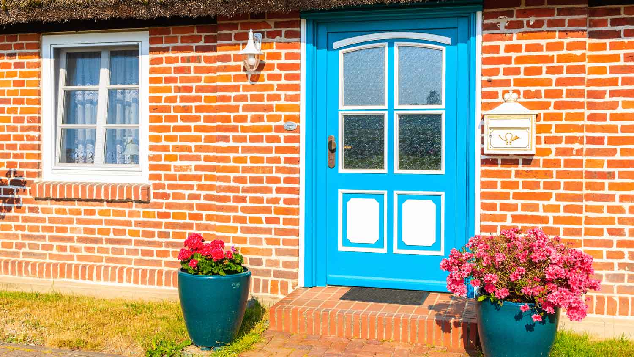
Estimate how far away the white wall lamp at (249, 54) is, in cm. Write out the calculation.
Endpoints: (261, 33), (245, 70)
Real span ≈ 35.4 cm
Span in the image = √((261 − 245)² + (70 − 33)²) = 40 px
Focal length ≈ 630 px
Depth = focal length × real span ÷ span in the image = 630 × 35.4 ÷ 40 = 557.5 cm
